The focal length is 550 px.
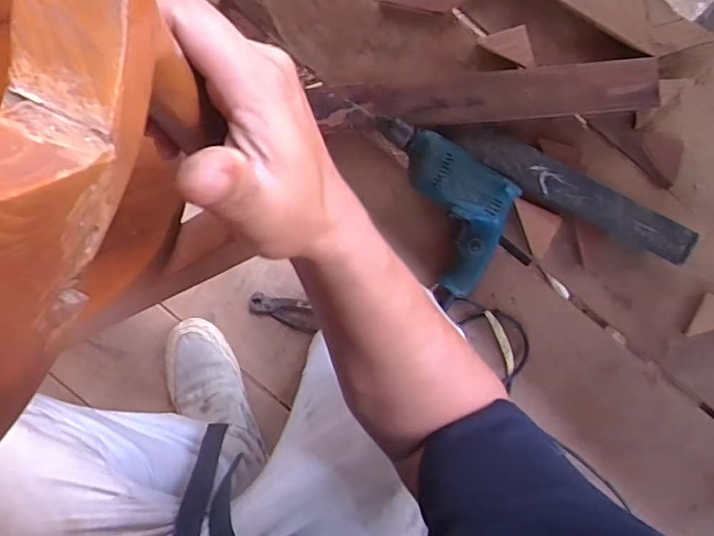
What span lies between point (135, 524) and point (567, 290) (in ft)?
1.936

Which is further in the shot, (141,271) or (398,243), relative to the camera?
(398,243)

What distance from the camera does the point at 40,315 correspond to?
160mm

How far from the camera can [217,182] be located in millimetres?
167

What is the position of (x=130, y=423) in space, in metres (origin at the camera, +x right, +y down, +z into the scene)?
(-0.233, 0.160, 0.553)

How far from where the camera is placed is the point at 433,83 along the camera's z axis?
0.774 m

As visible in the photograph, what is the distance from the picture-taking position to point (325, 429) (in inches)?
20.47

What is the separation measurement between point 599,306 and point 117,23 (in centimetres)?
72.8

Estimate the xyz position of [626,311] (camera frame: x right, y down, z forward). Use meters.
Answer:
(0.358, 0.057, 0.746)

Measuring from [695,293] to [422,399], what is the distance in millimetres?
538

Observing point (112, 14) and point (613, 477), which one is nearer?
point (112, 14)

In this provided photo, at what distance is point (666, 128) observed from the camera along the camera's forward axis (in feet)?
2.359

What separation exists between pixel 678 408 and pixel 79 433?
0.709 metres

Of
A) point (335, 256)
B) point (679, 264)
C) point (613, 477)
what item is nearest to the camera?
point (335, 256)

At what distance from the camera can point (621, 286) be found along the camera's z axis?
2.402 ft

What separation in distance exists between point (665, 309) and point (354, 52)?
1.791 feet

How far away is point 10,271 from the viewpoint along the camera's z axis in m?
0.134

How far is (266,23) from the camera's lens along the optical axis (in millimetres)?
806

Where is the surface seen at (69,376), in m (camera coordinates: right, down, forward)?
(-0.430, 0.162, 0.797)

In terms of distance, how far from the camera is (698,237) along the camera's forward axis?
692 millimetres

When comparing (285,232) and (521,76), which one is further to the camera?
(521,76)

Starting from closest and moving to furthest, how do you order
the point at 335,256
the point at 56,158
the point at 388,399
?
1. the point at 56,158
2. the point at 335,256
3. the point at 388,399

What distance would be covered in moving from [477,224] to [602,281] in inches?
7.16
